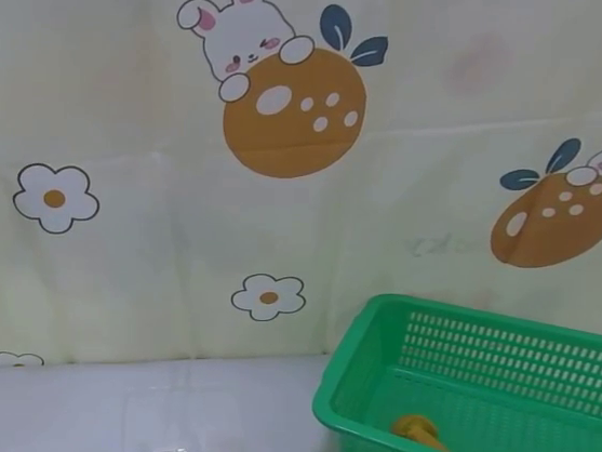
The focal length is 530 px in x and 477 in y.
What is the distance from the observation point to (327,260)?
2.146 feet

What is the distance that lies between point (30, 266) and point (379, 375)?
0.461 metres

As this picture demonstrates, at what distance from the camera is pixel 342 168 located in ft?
1.898

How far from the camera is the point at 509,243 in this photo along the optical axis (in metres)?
0.701

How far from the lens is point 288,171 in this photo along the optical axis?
564 mm

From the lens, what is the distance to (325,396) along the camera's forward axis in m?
0.539

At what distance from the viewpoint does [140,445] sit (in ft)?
1.863

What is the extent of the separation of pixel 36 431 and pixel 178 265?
28.6 cm

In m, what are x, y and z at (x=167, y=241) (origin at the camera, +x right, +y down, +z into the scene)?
(-0.147, 0.017, 0.585)

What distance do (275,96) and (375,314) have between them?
1.036 feet

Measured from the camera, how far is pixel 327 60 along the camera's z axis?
20.27 inches

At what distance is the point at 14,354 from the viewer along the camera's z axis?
0.661m

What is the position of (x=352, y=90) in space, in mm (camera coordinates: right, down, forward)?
(41, -135, 536)

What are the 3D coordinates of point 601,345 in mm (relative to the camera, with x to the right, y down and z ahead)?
(307, 146, 665)

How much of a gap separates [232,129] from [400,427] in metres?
0.385

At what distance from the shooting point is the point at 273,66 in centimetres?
50.2
